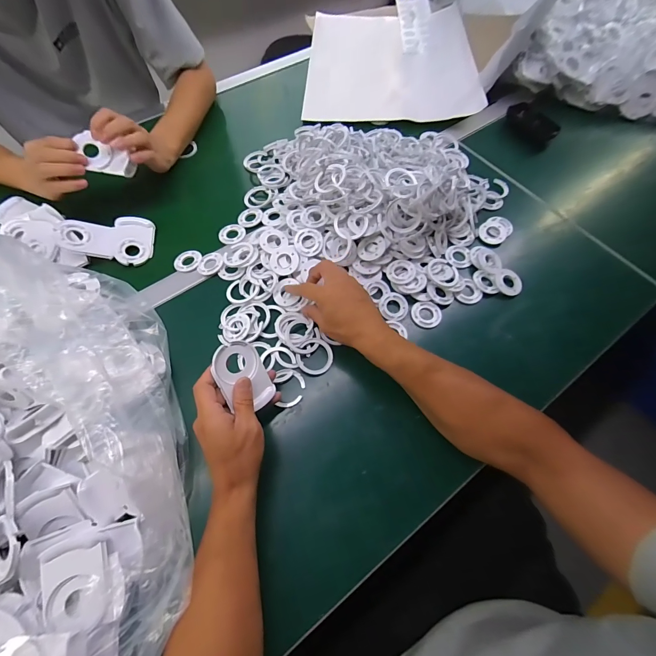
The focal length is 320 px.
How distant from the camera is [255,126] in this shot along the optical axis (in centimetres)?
74.5

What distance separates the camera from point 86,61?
0.603 m

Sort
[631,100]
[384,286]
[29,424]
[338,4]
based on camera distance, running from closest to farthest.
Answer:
[29,424]
[384,286]
[631,100]
[338,4]

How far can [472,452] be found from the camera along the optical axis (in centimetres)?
37.2

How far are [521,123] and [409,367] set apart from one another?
63.4 centimetres

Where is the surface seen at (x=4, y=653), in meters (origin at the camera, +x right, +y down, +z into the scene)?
(-0.291, 0.293, 0.288)

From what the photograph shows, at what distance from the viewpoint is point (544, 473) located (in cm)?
31.5

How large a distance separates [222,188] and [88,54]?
1.017 ft

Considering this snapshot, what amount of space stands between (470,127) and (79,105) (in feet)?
2.639

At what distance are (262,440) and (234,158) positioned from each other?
0.681m

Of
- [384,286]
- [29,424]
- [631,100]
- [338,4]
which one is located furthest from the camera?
[338,4]

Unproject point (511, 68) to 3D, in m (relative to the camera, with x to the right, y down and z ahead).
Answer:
(0.393, -0.558, 0.688)

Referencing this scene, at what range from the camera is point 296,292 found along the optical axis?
456 millimetres

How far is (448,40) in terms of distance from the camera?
0.745 metres

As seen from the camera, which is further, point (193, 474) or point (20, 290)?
point (193, 474)

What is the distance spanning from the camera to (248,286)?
0.496 metres

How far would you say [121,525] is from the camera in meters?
0.344

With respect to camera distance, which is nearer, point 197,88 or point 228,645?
point 228,645

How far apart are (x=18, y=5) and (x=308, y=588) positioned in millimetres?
926

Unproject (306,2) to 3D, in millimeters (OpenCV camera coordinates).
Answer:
(-120, -1851, 1823)

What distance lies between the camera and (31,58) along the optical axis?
565 millimetres

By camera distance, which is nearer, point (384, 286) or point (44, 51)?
point (384, 286)

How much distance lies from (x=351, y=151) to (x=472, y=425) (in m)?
0.455
